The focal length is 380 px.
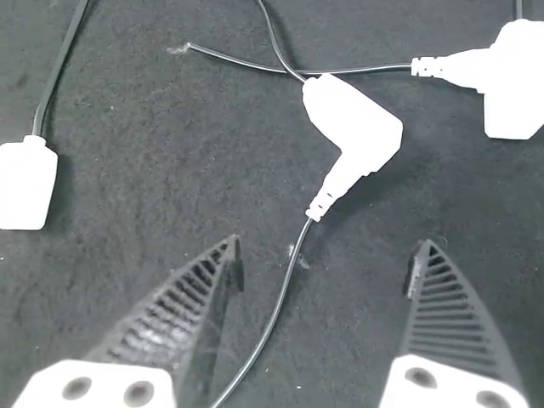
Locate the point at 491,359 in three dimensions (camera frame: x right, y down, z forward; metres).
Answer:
(0.047, 0.034, 0.081)

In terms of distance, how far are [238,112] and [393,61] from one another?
0.091 m

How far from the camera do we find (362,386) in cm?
17.7

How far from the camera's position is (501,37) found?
0.592 feet

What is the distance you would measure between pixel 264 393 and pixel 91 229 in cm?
13.1

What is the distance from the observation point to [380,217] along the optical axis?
0.639 ft

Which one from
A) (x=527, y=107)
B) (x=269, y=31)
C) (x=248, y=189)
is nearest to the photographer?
(x=527, y=107)

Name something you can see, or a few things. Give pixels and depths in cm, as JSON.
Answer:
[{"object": "white angled plug", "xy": [353, 127], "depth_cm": 18.7}, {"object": "white socket", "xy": [25, 182], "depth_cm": 22.6}, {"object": "white corded block", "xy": [510, 76], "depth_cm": 17.3}]

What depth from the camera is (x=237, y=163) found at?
218 millimetres

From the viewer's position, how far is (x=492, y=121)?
186 millimetres

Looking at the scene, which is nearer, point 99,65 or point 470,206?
point 470,206

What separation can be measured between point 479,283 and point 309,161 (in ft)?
0.330

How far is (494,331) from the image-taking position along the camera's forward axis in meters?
0.087

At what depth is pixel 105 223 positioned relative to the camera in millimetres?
224

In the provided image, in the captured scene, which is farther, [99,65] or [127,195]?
[99,65]

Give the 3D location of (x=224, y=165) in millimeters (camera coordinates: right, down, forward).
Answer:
(-24, -19, 219)

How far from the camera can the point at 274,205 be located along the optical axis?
207 mm

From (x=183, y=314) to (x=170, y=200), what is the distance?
13.0cm
